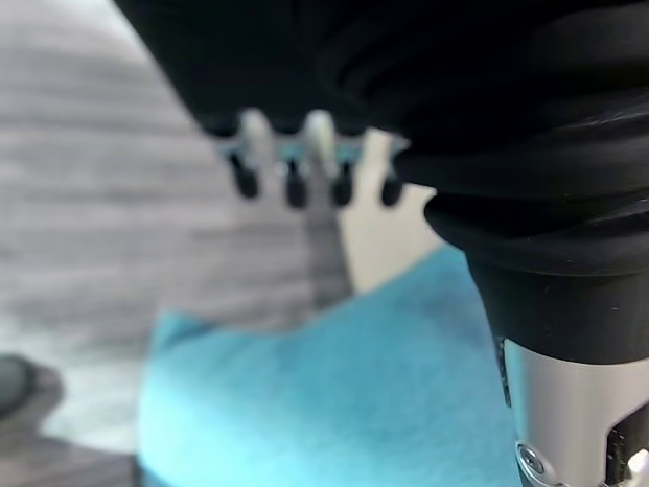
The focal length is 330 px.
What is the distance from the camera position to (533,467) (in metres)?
0.109

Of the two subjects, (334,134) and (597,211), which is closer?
(597,211)

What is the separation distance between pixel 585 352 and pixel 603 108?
0.064 m

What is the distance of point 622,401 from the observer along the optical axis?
85 mm

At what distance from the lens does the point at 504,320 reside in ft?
0.324

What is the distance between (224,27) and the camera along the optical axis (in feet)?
0.239

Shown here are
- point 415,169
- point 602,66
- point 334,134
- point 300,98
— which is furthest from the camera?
point 334,134

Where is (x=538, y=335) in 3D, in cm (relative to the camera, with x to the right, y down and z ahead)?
(5.6, 2.4, 8.2)

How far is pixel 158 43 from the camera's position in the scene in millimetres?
78

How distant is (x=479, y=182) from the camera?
6.5cm

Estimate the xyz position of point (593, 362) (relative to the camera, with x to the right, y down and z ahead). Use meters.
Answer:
(0.071, 0.031, 0.083)

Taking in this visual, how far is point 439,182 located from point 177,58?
0.222 feet

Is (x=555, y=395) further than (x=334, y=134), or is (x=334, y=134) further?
(x=334, y=134)

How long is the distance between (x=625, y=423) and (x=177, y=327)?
17.06 inches

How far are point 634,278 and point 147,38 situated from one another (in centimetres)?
12.4

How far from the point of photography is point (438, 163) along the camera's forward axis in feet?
0.230

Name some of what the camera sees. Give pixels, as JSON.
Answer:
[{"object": "blue cushion", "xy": [339, 401]}]

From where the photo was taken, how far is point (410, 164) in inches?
2.98
